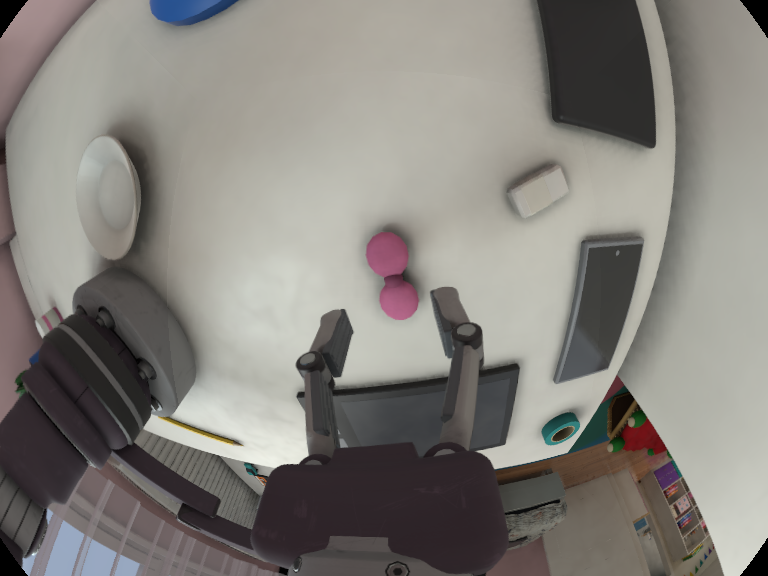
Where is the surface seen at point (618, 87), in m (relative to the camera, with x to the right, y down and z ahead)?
(0.155, -0.132, 0.099)

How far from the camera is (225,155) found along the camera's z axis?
147 mm

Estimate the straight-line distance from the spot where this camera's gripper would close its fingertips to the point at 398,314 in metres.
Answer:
0.051

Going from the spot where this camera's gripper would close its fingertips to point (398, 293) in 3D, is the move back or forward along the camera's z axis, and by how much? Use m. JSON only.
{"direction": "forward", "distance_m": 0.044}

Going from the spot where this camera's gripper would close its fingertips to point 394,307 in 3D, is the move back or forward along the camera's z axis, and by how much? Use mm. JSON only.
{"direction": "forward", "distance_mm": 48}

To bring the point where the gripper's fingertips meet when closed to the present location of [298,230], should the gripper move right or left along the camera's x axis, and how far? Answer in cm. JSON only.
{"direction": "left", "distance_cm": 5.8}

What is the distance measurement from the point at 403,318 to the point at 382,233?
58mm

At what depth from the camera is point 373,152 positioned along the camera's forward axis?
0.148m

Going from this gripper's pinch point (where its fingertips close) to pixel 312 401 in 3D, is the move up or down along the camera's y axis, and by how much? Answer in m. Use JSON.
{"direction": "down", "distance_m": 0.020}

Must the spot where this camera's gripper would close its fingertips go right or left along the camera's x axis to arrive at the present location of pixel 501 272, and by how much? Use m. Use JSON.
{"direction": "right", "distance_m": 0.078}

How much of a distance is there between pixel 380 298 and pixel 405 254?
34 millimetres

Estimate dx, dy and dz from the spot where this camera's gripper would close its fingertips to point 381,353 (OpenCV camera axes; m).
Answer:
(-0.005, 0.033, 0.083)

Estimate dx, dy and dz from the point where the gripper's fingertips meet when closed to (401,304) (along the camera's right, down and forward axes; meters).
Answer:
(0.008, -0.008, 0.046)

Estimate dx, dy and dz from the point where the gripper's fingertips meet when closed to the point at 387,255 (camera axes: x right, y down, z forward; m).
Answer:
(-0.001, -0.038, 0.032)

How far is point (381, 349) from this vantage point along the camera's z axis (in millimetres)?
210

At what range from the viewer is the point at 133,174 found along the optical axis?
12.7 cm

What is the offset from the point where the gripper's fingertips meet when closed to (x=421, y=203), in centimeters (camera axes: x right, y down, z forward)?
(2.0, -7.0, 3.2)

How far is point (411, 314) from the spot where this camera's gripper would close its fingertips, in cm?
5.5

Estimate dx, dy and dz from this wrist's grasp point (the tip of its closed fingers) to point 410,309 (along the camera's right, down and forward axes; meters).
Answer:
(0.014, -0.005, 0.049)
